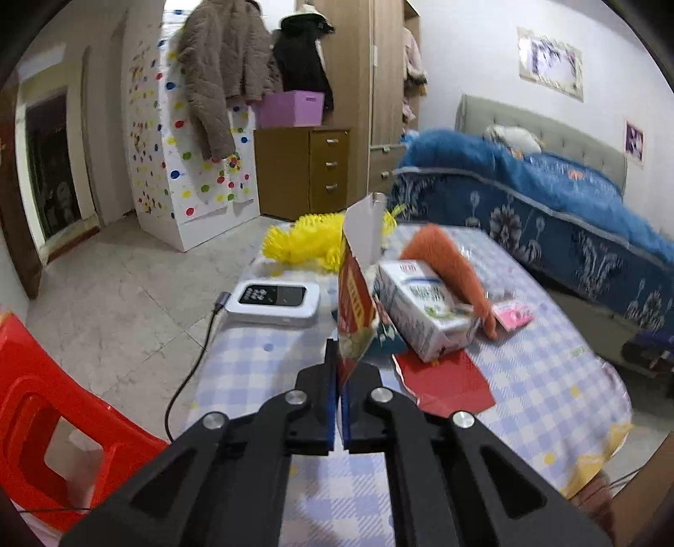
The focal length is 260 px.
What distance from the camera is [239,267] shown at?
3.777 feet

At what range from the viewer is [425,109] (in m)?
2.07

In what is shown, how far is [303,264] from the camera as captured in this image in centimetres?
35.0

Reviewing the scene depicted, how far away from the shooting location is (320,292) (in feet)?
0.90

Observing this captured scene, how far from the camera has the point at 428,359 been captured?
0.681 ft

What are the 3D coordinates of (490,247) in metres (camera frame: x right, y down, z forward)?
(0.291, -0.070, 0.425)

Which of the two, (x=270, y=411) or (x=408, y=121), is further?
(x=408, y=121)

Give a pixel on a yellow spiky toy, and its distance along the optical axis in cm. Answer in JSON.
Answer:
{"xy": [312, 240], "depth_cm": 32.7}

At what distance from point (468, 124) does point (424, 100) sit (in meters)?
0.53

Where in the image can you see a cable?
[210,330]

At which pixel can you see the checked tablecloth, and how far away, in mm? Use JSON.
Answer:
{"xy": [548, 378], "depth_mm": 184}

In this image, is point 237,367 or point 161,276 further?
point 161,276

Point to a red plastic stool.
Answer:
[51,416]

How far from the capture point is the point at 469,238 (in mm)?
450

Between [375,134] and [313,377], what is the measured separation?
1.75 meters

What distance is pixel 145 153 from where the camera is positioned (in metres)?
1.06

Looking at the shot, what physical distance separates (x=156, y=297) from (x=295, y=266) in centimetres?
96.0

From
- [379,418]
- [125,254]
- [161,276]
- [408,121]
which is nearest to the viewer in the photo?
[379,418]

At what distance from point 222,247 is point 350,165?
95.2 centimetres

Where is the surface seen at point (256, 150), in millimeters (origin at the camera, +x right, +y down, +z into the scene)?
(-501, -837, 1421)

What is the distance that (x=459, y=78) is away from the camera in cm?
170.7
